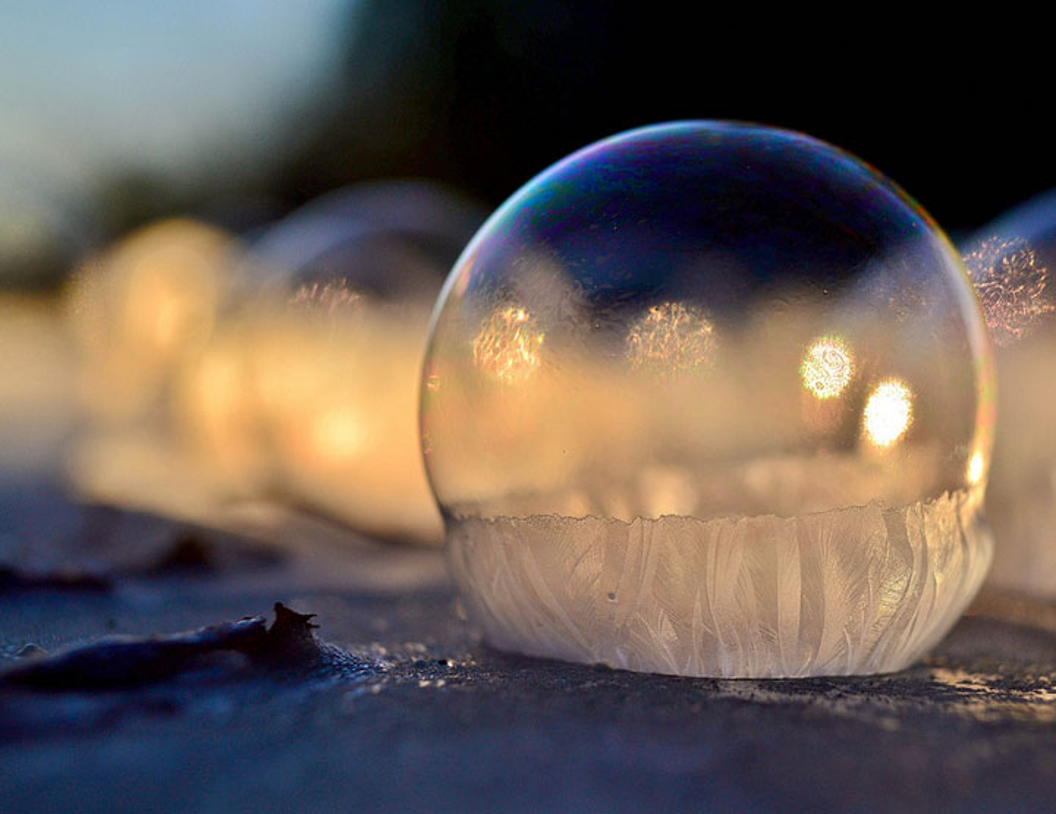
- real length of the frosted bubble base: 0.057 m
